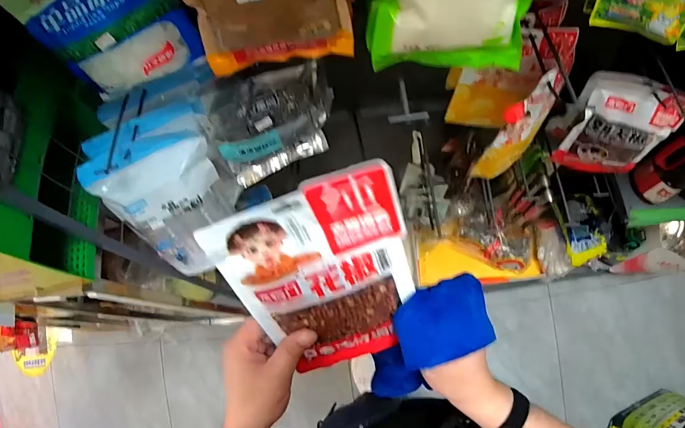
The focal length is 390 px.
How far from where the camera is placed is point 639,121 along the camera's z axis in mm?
434

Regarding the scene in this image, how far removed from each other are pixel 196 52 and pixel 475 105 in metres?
0.415

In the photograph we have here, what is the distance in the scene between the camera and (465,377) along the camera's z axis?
30.9cm

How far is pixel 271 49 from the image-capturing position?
351 mm

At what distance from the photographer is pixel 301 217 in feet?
0.836

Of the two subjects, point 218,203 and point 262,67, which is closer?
point 262,67

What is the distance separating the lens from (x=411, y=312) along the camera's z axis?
30.2 cm

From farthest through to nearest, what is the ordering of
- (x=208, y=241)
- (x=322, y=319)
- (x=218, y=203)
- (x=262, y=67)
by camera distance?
(x=218, y=203), (x=262, y=67), (x=322, y=319), (x=208, y=241)

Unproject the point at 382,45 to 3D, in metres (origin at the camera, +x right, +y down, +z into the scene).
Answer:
(0.029, -0.146, 0.313)

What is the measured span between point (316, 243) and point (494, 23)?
23.7cm

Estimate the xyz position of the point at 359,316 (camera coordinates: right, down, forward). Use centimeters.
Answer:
(1.2, 8.2, 30.5)

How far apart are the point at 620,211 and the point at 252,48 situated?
719 millimetres

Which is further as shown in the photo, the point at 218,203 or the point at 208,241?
the point at 218,203

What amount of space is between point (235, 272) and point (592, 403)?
1.437m

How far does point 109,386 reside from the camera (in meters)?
1.190

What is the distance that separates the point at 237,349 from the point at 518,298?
1.223 m

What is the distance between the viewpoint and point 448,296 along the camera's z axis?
1.010ft

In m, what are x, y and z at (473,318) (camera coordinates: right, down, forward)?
(0.108, 0.087, 0.302)

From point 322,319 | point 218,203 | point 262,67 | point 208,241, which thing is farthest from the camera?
point 218,203

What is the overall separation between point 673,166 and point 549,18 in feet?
1.200

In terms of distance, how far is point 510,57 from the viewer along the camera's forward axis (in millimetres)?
331

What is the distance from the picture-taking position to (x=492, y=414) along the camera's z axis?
305 millimetres
